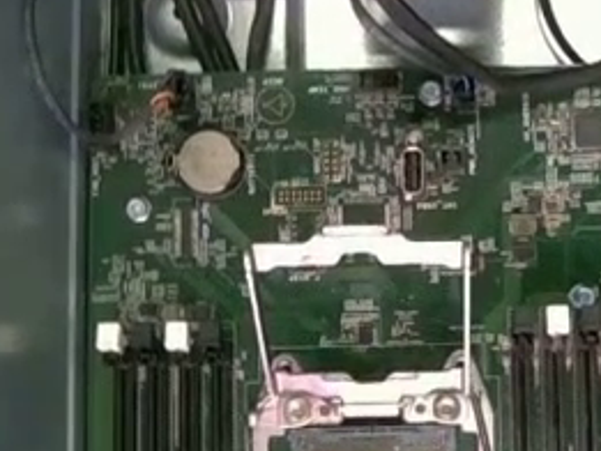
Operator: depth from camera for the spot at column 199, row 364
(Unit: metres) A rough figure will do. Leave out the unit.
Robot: 0.29
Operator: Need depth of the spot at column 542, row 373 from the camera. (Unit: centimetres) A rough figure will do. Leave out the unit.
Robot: 28
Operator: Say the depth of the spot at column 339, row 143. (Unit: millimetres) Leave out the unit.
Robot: 297
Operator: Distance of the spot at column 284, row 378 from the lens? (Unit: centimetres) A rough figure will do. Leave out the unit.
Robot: 29
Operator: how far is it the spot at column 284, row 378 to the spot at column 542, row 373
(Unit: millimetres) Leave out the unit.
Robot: 80
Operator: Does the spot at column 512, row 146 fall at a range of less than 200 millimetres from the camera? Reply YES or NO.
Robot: NO
